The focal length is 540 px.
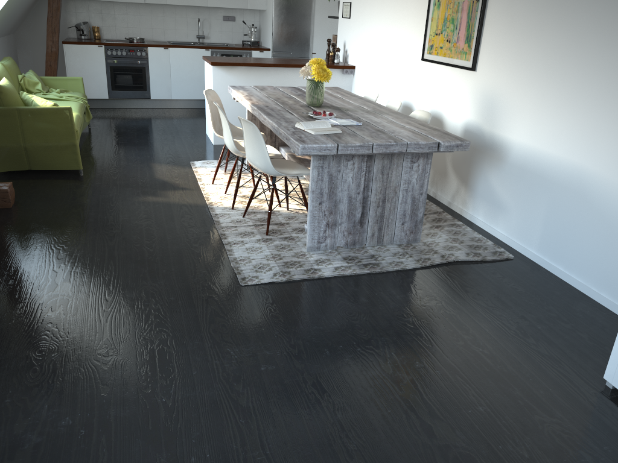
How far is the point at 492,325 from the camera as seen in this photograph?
2834mm

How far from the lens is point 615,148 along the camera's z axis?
2963 millimetres

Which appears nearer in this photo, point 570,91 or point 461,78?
point 570,91

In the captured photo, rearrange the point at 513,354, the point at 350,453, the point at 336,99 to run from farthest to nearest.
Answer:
1. the point at 336,99
2. the point at 513,354
3. the point at 350,453

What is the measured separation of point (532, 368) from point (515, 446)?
0.57 meters

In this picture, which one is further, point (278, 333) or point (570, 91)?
point (570, 91)

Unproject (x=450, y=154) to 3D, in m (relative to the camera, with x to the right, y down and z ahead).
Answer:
(1.19, -0.65, 4.51)

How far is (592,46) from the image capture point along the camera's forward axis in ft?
10.0

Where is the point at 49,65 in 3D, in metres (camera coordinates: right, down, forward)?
(-3.61, -2.32, 7.46)

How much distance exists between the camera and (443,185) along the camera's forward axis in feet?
15.2

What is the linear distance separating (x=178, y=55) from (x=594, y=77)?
6151mm

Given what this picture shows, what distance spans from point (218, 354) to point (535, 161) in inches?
96.2

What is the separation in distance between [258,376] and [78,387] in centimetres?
74

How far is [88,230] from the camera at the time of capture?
369cm

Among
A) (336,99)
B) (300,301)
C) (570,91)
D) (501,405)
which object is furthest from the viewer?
(336,99)

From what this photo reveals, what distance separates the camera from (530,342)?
8.85 feet

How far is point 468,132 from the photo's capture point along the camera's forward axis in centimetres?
425

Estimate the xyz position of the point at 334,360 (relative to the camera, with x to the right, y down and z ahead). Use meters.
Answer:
(0.12, 0.60, 2.47)

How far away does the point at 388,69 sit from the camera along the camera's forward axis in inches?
216

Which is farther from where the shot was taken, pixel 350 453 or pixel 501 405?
pixel 501 405

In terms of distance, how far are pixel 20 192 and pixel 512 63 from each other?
12.8 ft

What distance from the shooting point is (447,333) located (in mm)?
2733

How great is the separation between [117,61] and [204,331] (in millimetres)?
6114
